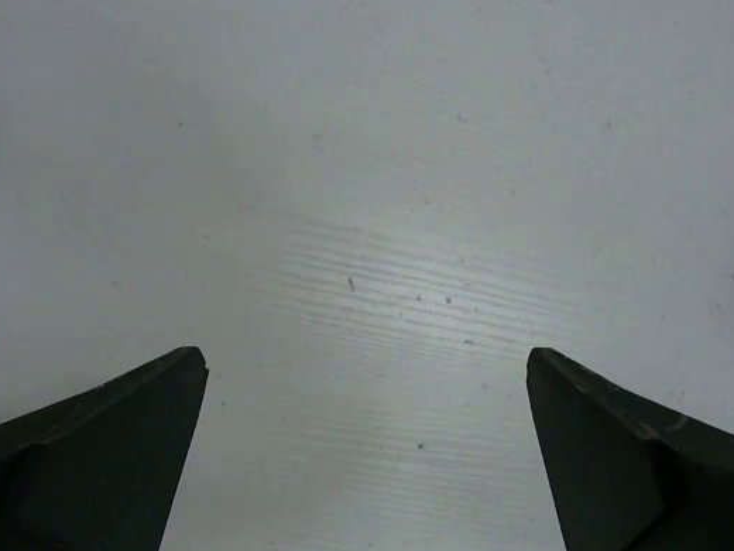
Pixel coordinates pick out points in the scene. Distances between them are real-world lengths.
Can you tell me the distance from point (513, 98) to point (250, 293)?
6.06 inches

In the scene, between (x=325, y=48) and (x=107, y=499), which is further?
(x=325, y=48)

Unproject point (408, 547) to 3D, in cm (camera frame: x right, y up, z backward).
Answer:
(1.7, -11.0, -21.7)

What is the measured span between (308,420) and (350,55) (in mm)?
157

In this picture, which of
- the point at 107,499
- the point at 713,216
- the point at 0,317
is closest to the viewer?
the point at 107,499

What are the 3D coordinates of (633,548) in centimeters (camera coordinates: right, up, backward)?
(4.3, -4.4, -8.4)

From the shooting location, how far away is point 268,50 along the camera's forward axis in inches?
9.38

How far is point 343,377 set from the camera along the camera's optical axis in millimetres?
223

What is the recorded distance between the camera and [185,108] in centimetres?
22.6

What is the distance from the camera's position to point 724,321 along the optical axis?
27.4 cm

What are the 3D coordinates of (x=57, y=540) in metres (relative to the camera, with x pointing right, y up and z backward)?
(-0.047, -0.040, -0.083)

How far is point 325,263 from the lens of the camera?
0.751ft

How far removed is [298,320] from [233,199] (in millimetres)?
54

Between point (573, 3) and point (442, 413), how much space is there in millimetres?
217

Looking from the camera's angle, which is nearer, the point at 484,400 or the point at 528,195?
the point at 484,400

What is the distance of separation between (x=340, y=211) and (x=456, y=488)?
12.6cm

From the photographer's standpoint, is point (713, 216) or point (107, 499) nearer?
point (107, 499)

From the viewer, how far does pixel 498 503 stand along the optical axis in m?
0.229

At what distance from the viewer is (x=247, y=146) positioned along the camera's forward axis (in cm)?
22.9

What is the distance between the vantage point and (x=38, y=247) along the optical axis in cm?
20.5

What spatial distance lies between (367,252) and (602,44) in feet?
0.557

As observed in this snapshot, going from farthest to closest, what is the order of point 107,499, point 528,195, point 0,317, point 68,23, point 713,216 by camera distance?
point 713,216 > point 528,195 > point 68,23 > point 0,317 > point 107,499

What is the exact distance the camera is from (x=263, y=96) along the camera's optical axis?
0.234 metres
